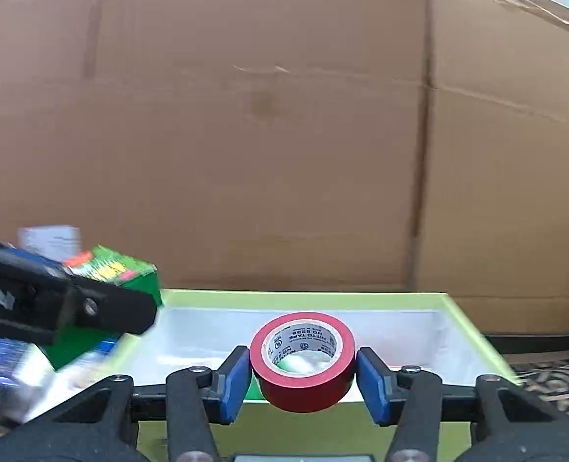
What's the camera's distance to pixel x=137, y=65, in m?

0.322 m.

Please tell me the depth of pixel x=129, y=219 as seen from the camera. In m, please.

0.357 m.

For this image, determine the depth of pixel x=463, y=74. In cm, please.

32.2 cm.

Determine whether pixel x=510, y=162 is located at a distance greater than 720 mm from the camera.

No.

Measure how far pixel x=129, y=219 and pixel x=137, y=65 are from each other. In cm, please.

16.0 cm.

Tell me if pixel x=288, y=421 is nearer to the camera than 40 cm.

Yes.

